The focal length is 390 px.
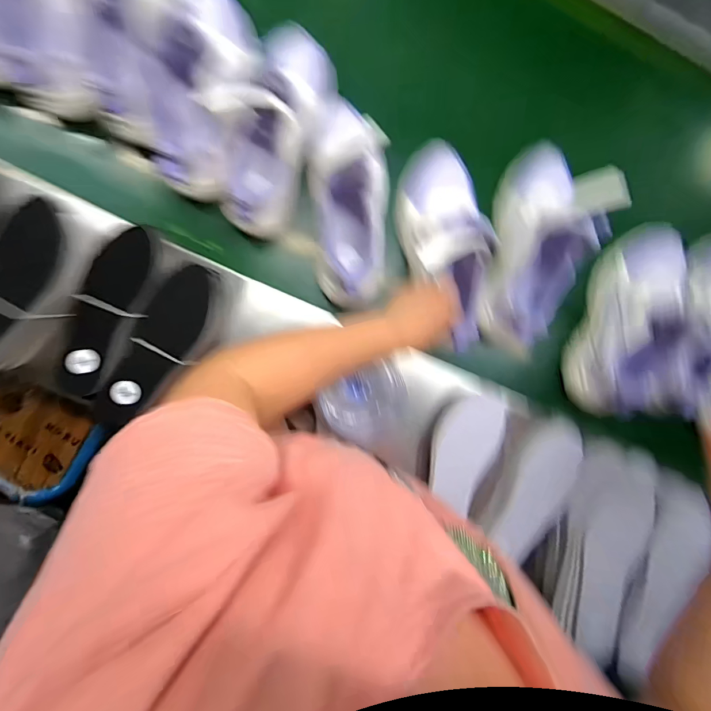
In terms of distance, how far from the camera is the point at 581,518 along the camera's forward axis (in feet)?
1.71

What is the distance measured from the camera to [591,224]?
439 millimetres

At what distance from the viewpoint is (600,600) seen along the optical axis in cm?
49.3

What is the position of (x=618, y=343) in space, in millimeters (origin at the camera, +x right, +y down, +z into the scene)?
(357, -16, 531)

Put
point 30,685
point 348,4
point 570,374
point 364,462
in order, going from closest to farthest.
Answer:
point 30,685 < point 364,462 < point 570,374 < point 348,4

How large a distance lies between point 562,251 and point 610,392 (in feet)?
0.67

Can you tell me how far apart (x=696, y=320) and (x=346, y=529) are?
1.867ft

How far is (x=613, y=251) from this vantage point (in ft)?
1.92

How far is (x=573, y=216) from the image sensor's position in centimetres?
46.8

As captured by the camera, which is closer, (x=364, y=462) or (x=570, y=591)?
(x=364, y=462)

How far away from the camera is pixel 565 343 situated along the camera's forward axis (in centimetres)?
58.5

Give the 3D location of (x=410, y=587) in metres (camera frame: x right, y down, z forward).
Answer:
(0.026, 0.110, 0.185)

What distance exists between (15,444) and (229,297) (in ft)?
1.57

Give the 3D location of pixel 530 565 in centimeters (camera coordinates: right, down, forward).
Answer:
(25.9, 31.2, 58.1)

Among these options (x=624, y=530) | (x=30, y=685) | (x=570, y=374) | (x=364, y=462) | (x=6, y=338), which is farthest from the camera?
(x=570, y=374)

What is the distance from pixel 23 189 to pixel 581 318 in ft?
2.37

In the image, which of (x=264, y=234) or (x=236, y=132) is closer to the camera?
(x=236, y=132)

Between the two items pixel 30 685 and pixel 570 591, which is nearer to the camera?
pixel 30 685

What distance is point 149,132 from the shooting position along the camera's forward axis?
48.0cm

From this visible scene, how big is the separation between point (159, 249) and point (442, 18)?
706 mm

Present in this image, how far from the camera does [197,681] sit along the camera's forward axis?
0.376 ft

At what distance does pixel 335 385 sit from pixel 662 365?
45.4 centimetres

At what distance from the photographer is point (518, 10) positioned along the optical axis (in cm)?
66.0
